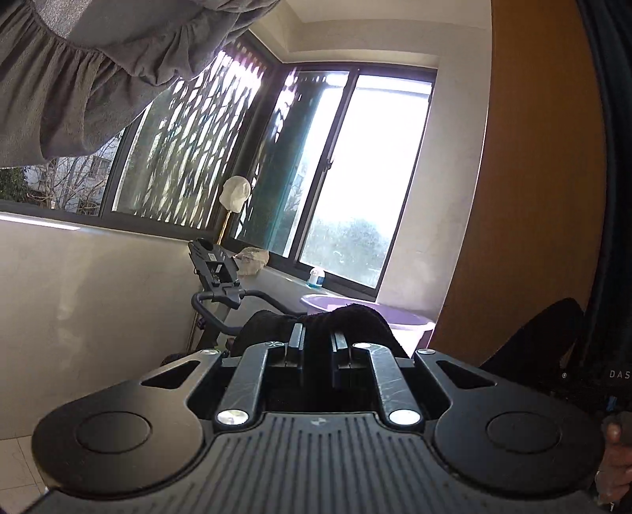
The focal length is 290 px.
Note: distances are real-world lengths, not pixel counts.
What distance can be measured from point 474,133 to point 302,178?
913 mm

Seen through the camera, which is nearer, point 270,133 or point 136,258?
point 136,258

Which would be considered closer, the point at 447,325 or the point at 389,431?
the point at 389,431

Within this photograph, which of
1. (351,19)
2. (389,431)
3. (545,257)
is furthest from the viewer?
(351,19)

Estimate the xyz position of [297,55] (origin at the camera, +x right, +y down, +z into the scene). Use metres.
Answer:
(-0.125, -1.276, 1.509)

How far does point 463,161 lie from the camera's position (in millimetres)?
1088

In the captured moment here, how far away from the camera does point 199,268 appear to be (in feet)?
3.438

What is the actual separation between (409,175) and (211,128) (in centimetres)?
107.2

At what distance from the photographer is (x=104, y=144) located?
581 millimetres

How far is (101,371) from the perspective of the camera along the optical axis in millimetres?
1027

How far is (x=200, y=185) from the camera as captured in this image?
58.62 inches

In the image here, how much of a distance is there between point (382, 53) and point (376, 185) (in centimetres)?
77.9

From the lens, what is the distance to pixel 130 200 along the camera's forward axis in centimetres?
115.2

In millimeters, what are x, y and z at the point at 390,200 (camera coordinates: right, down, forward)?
(342, -282, 1337)

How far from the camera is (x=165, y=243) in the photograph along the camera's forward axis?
127.0cm

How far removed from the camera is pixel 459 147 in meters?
1.101

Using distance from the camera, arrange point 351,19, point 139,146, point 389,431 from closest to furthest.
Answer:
point 389,431
point 139,146
point 351,19

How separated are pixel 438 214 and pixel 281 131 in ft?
3.423

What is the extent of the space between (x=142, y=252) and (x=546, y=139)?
59.25 inches

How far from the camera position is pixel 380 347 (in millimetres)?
100

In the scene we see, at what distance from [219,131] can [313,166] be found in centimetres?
57.6

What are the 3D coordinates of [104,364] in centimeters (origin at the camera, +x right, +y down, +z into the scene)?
(-99.0, 48.6, 104.6)

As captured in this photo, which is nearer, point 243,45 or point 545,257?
point 545,257
